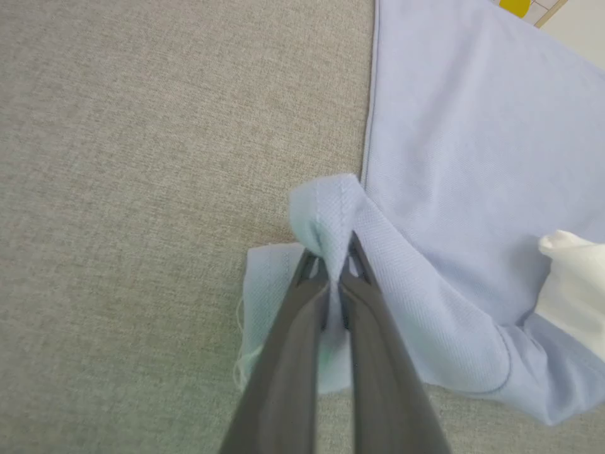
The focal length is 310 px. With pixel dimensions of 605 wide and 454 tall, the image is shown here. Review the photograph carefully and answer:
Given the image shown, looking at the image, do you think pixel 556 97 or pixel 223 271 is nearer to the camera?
pixel 223 271

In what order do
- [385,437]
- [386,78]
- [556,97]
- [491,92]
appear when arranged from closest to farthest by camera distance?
[385,437], [386,78], [491,92], [556,97]

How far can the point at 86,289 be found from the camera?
125 millimetres

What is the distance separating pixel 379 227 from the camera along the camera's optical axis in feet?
0.38

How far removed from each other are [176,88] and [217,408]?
15.0cm

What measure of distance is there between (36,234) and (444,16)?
319 millimetres

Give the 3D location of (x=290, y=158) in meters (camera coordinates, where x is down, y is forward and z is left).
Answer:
(-0.036, 0.164, 0.007)

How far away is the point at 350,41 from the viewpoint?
0.20 meters

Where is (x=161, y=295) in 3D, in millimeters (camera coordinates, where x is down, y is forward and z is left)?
(28, 131, 58)

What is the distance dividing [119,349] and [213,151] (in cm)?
9.4

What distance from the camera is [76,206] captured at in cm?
13.3

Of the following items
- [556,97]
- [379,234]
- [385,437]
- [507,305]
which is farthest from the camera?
[556,97]

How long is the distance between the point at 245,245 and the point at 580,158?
0.29 metres

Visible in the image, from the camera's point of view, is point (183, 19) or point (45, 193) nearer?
point (45, 193)

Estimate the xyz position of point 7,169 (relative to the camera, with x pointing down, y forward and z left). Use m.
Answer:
(-0.024, 0.131, 0.123)

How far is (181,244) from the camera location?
13.8 cm

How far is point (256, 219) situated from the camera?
150 mm

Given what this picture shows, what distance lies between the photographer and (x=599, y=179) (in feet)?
0.80

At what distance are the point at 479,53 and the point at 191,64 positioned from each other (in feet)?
0.77

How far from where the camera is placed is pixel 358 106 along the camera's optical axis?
18.8 cm

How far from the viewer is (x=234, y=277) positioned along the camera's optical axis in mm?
140

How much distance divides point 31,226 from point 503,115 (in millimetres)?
296

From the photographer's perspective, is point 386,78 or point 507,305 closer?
point 507,305
